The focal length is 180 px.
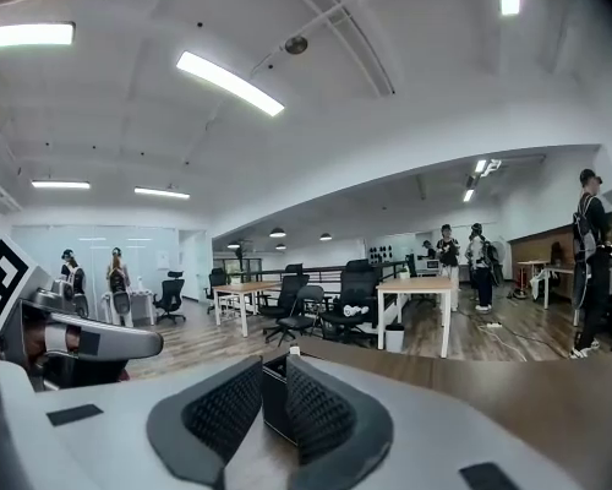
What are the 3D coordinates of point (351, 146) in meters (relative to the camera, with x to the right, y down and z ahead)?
(0.694, -1.439, 2.601)

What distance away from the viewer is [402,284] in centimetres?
205.1

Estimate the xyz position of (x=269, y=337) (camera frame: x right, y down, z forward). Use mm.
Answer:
(-493, 1323, 2412)

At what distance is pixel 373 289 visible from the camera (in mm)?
2195

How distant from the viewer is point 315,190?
9.650 feet

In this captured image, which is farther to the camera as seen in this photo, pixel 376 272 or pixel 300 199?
pixel 300 199

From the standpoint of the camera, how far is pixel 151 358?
1501 millimetres

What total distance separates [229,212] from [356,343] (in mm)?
4088

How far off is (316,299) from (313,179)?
190.7 centimetres

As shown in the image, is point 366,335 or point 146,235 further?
point 146,235

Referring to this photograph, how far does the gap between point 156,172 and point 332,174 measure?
4.04 metres

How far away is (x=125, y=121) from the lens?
6.361ft

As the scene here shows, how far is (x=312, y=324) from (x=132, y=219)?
4720 mm

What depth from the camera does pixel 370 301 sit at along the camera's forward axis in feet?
6.65

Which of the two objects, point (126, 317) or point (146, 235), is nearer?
point (126, 317)

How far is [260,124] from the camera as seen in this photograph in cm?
298.9

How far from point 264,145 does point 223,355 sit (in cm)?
388.2

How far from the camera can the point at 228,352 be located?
1921mm

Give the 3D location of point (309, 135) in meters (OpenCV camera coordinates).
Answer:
(0.096, -1.907, 3.050)

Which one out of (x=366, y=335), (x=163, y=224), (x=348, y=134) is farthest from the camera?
(x=163, y=224)

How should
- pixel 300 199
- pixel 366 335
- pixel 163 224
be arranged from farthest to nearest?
pixel 163 224, pixel 300 199, pixel 366 335

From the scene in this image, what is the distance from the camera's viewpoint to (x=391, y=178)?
7.661 ft

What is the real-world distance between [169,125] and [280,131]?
2.03m
